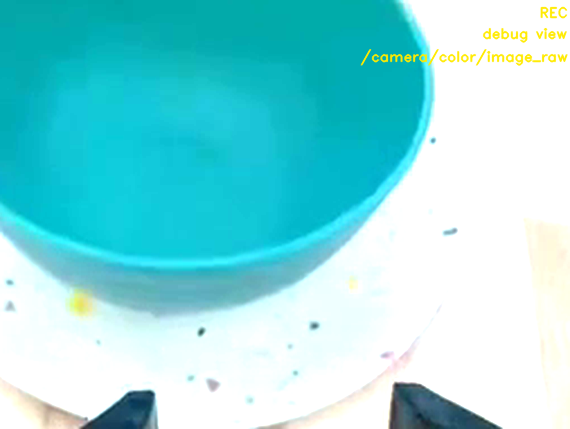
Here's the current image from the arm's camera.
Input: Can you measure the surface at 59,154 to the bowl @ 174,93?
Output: 51 mm
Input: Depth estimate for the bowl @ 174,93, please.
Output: 284 mm
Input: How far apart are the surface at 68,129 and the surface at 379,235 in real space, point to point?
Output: 121 mm
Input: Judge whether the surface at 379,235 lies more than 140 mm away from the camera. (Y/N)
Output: Y
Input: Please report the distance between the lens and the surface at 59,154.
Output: 261 mm
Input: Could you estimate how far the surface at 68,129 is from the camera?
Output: 265 mm
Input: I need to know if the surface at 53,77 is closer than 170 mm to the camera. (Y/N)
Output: N
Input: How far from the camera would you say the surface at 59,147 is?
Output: 261 mm
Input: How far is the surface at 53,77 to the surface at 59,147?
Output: 25 mm
